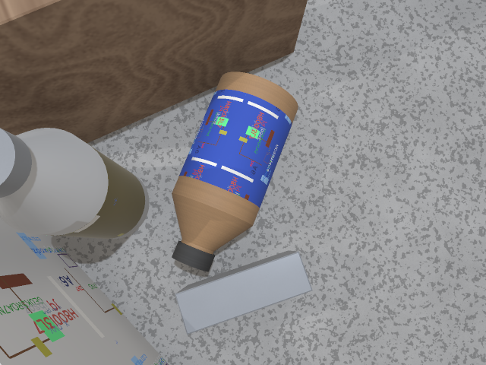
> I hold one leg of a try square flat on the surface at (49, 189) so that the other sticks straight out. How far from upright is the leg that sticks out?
64°
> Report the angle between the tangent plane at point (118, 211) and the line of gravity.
0°
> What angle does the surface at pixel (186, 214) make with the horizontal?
47°
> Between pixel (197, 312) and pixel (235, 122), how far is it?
0.132 meters
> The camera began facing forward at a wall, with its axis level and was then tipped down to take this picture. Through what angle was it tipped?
81°
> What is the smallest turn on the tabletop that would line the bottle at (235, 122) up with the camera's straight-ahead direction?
20°
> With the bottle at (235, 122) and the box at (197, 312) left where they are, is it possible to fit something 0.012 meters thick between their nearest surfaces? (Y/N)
N
